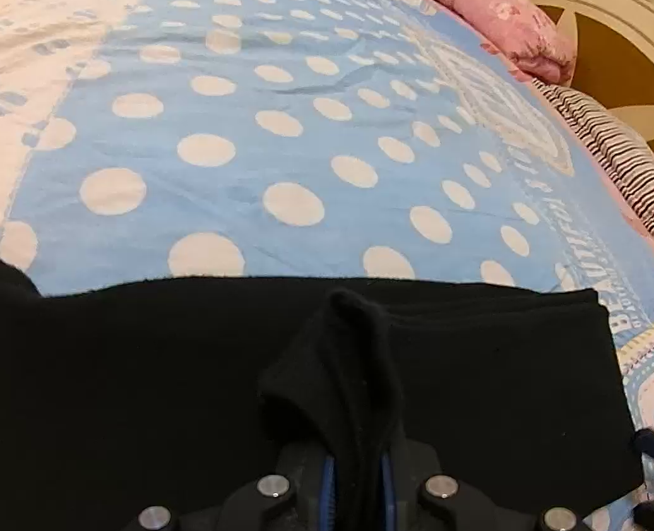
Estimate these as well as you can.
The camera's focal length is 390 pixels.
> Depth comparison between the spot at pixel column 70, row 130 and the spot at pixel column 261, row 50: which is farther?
The spot at pixel column 261, row 50 is farther.
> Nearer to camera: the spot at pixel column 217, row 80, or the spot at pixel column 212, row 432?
The closer one is the spot at pixel column 212, row 432.
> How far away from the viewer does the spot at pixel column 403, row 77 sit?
It's roughly 386 mm from the lens.
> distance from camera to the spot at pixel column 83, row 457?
The spot at pixel column 83, row 457 sits about 89 mm away.
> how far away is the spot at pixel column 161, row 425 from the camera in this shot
104 mm or so.
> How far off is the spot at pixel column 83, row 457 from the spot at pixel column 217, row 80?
Roughly 240 mm in a straight line.
